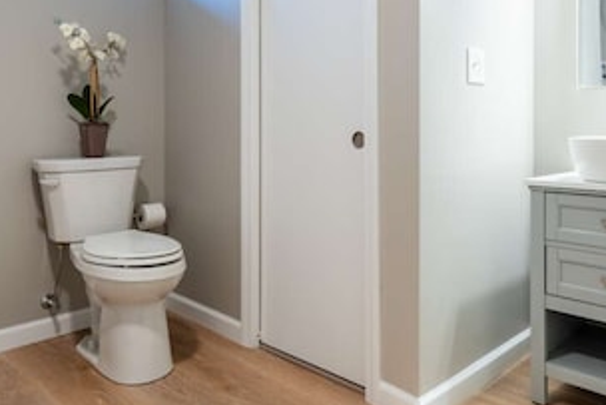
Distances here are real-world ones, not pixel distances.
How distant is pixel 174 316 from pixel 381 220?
1.37m

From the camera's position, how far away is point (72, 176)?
2.13m

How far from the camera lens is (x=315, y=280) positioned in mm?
2086

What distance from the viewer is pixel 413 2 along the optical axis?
63.6 inches

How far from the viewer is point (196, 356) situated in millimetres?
2212

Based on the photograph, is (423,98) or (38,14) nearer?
(423,98)

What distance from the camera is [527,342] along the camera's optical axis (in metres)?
2.28

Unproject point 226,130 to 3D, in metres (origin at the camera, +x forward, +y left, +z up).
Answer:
(2.32, 0.34, 0.32)

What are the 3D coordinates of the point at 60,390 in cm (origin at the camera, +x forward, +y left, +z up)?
(192, 86, -66)

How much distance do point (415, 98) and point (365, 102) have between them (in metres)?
0.19

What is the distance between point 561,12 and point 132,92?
1928 mm

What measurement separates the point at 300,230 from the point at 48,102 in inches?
47.7

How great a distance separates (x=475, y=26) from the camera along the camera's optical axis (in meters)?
1.86

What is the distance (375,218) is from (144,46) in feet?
4.91

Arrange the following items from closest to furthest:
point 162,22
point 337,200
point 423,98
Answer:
point 423,98, point 337,200, point 162,22

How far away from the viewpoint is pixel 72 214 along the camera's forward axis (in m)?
2.14

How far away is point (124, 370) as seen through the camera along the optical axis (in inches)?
77.6

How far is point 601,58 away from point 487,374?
128 centimetres

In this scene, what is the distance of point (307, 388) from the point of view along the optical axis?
1991 mm

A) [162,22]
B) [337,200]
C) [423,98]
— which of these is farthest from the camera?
[162,22]

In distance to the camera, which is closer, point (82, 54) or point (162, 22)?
point (82, 54)

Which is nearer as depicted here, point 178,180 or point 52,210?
point 52,210

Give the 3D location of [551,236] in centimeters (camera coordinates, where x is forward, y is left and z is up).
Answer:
(177, -81, -10)
